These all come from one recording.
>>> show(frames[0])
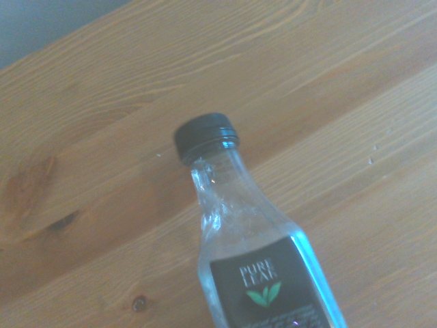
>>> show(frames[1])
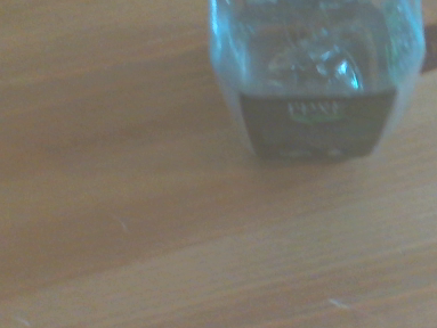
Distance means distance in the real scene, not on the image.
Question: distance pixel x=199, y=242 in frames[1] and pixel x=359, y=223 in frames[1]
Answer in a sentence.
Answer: A string stretched from pixel x=199, y=242 in frames[1] to pixel x=359, y=223 in frames[1] would measure 2.7 inches.

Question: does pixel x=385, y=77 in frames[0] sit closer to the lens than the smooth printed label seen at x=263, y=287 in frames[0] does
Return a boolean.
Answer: false

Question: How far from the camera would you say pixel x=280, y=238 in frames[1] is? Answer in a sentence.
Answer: Pixel x=280, y=238 in frames[1] is at a depth of 11.8 inches.

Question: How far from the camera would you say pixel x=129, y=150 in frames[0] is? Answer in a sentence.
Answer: From where the picture was taken, pixel x=129, y=150 in frames[0] is about 12.0 inches away.

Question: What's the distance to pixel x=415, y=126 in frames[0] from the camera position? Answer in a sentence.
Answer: The scene depth at pixel x=415, y=126 in frames[0] is 11.7 inches.

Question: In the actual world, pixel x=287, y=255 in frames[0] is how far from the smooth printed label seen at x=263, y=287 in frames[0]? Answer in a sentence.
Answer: Taking depth into account, pixel x=287, y=255 in frames[0] and the smooth printed label seen at x=263, y=287 in frames[0] are 0.8 inches apart.

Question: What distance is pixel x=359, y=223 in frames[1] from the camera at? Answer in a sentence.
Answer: As far as I can tell, pixel x=359, y=223 in frames[1] is 11.7 inches from the camera.

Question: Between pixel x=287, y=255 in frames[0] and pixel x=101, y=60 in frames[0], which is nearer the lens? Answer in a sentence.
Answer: Of pixel x=101, y=60 in frames[0] and pixel x=287, y=255 in frames[0], the shallower in depth is pixel x=287, y=255 in frames[0].

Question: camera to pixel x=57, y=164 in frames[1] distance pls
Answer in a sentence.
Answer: The camera sees pixel x=57, y=164 in frames[1] at a depth of 12.5 inches.

